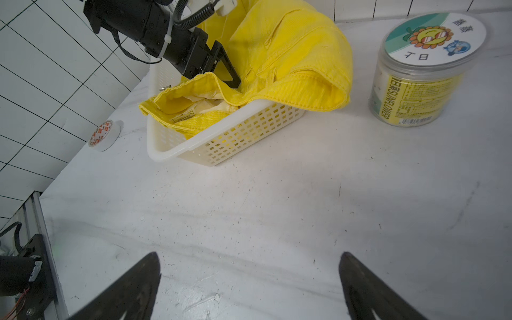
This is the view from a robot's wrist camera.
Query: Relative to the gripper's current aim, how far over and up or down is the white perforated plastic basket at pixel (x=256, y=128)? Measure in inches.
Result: right 0.6 inches, up 0.2 inches
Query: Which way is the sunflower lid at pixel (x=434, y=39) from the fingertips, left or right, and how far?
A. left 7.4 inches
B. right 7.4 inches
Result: B
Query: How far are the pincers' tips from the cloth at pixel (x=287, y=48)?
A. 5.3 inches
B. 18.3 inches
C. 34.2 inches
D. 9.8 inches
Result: D
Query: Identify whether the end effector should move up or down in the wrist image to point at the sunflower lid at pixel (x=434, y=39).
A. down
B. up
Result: B
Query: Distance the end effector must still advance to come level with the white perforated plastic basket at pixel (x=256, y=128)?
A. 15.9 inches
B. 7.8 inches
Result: B
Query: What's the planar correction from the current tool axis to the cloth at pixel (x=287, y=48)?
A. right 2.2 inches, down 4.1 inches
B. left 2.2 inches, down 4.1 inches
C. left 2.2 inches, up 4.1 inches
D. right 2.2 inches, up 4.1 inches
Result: D
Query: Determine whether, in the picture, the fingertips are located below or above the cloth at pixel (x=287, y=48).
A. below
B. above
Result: A
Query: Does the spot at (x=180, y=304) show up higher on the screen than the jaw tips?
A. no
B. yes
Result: A
